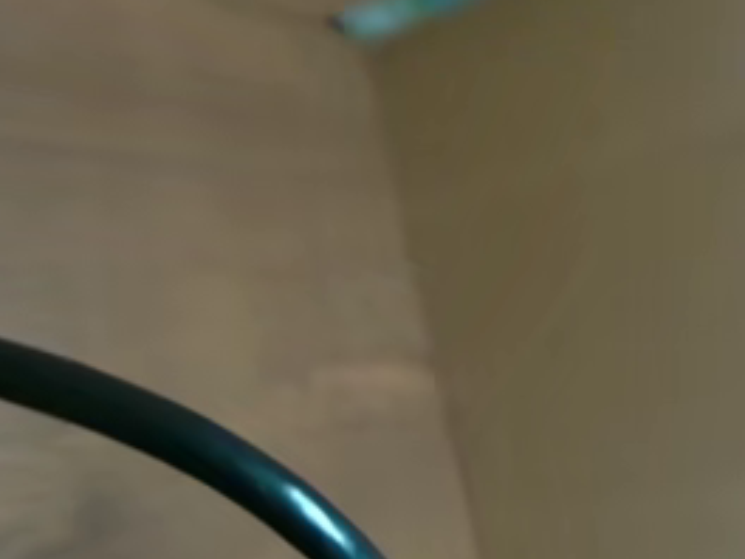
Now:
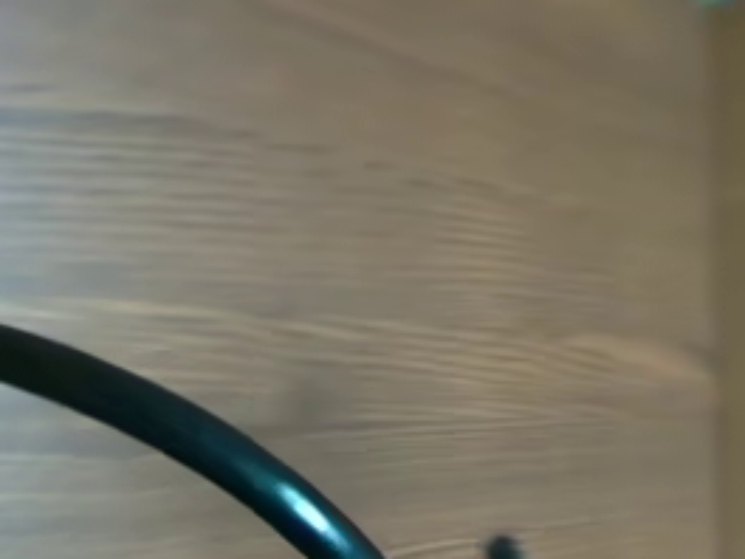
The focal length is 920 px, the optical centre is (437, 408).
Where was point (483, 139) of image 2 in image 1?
[194, 216]
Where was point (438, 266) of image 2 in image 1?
[181, 346]
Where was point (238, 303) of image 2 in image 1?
[4, 436]
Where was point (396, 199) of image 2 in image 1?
[128, 293]
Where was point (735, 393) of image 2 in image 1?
[456, 387]
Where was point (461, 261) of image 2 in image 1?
[200, 335]
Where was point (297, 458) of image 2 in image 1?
out of view
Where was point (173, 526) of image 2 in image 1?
out of view
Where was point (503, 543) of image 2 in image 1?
out of view
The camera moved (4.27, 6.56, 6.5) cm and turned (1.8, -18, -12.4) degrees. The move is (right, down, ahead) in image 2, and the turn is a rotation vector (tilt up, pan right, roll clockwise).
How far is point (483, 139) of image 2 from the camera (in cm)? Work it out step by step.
Match in image 1: (194, 216)
Lens distortion: small
Without the rotation = (194, 216) rotated by (-1.8, 18, 12.4) degrees = (529, 235)
Shift in y = 235 - 139 = 96 px
Pixels from centre = 235 - 408 = -173 px
Depth = (focal length · move down - pixels from centre · move ahead) / shift = (920 · 6.56 - (-173) · 6.5) / 96 = (6035.2 - (-1124.5)) / 96 = 7159.7 / 96 = 74.6 cm
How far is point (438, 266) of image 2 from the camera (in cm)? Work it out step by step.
Match in image 1: (181, 346)
Lens distortion: small
Without the rotation = (181, 346) rotated by (-1.8, 18, 12.4) degrees = (490, 356)
Shift in y = 356 - 266 = 90 px
Pixels from centre = 356 - 408 = -52 px
Depth = (focal length · move down - pixels from centre · move ahead) / shift = (920 · 6.56 - (-52) · 6.5) / 90 = (6035.2 - (-338)) / 90 = 6373.2 / 90 = 70.8 cm
